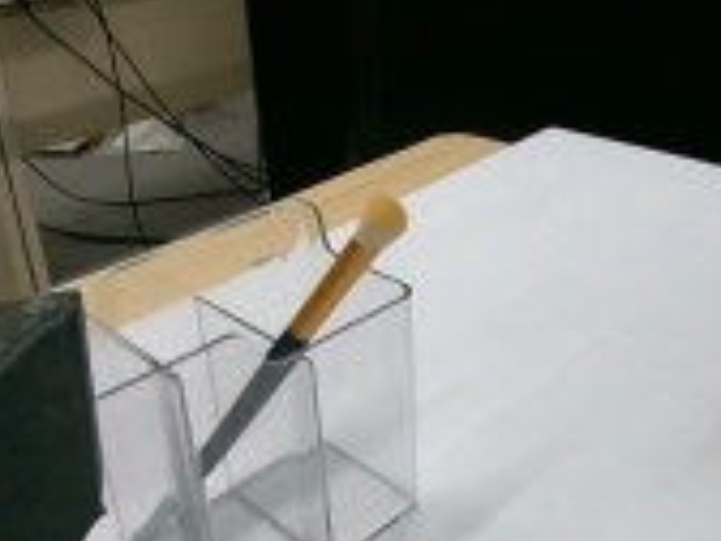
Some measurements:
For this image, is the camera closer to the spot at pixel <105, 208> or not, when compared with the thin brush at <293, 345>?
no

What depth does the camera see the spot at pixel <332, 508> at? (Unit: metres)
0.294

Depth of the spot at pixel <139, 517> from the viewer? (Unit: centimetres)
24.1

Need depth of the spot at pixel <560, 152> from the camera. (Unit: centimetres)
63.1

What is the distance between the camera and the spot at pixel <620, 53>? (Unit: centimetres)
129.8

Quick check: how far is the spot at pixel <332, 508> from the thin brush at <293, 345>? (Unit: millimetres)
62

